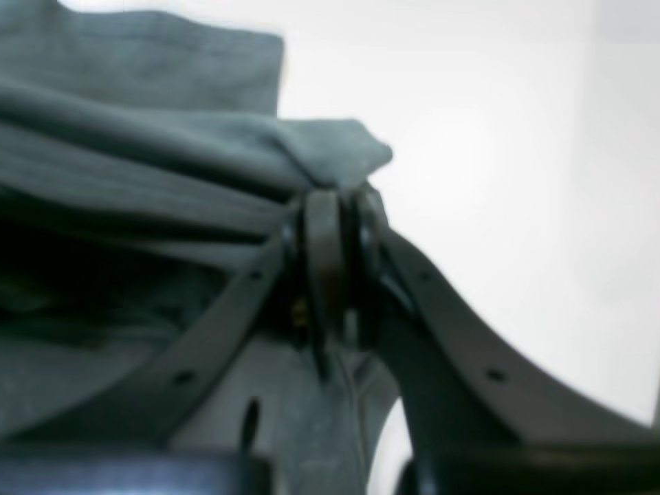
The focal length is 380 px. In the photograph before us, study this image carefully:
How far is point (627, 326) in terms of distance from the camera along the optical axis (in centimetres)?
21.2

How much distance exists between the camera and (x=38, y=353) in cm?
15.3

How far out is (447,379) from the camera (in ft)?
0.20

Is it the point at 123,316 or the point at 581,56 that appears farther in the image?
the point at 581,56

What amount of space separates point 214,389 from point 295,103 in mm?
173

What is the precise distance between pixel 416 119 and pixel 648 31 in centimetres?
17.9

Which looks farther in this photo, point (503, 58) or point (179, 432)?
point (503, 58)

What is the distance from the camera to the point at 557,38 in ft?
0.74

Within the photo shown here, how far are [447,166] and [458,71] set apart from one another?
5.7cm

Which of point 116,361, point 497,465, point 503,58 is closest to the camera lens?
point 497,465

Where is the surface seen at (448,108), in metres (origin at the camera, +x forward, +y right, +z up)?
(0.210, 0.067, 0.078)

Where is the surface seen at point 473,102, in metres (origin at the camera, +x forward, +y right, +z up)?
(0.213, 0.082, 0.083)

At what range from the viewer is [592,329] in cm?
20.8

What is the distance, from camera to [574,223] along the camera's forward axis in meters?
0.21

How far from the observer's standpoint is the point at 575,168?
0.714 feet

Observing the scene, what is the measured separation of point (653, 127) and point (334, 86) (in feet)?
0.67

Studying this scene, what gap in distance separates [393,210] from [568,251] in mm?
106

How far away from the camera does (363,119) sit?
203mm

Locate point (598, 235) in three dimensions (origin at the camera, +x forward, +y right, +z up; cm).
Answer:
(21.5, 15.8, 0.7)

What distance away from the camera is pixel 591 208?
0.22 m

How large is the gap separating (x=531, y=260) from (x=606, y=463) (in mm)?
193

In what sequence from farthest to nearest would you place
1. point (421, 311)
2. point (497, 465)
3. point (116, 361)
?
point (116, 361)
point (421, 311)
point (497, 465)

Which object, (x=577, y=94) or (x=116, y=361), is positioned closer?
(x=116, y=361)
